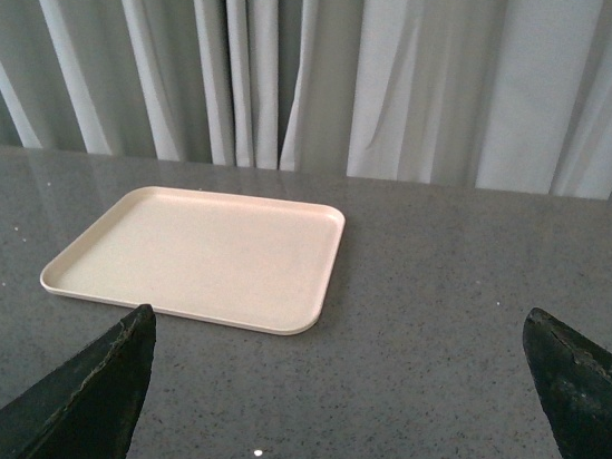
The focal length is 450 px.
[request] depth from camera for the surface at (x=39, y=413)
Reply in plain English.
[reply] I'd say 6.6 cm.
[request] I want to know how far the surface at (x=414, y=89) is from the camera. Reply in plain English.
[reply] The surface at (x=414, y=89) sits about 57.6 cm away.
[request] How far off is the surface at (x=1, y=241) from the surface at (x=39, y=413)? Reply in plain English.
[reply] Around 59.5 cm, point to point.
[request] The surface at (x=423, y=342) nearer to the lens than the surface at (x=1, y=241)? Yes or no?
[reply] Yes.
[request] How far does the surface at (x=355, y=47) sit from the surface at (x=414, y=89)? Reply in plain English.
[reply] Just about 10.0 cm.
[request] From where this photo was taken, how far away is the surface at (x=165, y=262)? Reply in plain English.
[reply] I'd estimate 51.4 cm.
